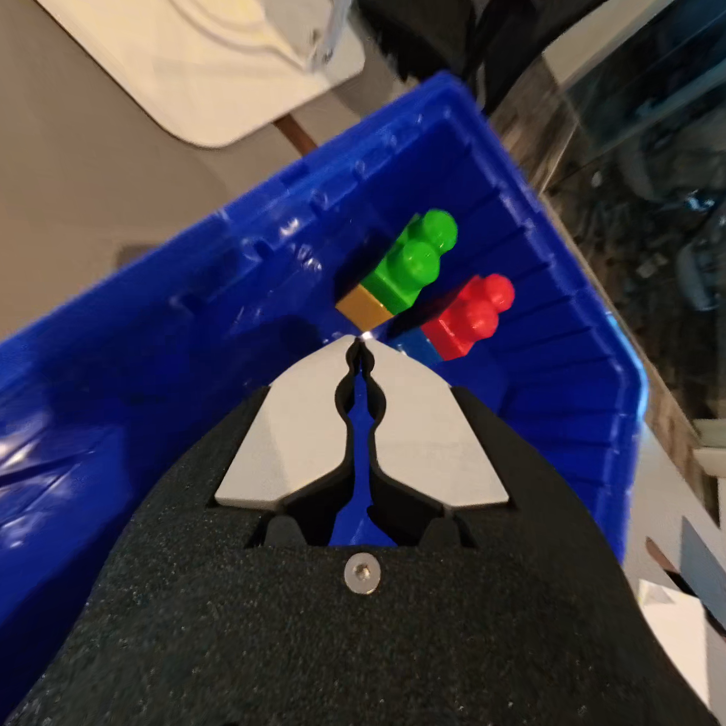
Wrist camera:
larger camera distance the green two-stud block located at [412, 263] or the orange block located at [363, 312]: The orange block.
the blue bin located at [196, 314] distance from viewpoint: 11 centimetres.
camera range to the red two-stud block located at [469, 316]: 19 centimetres.
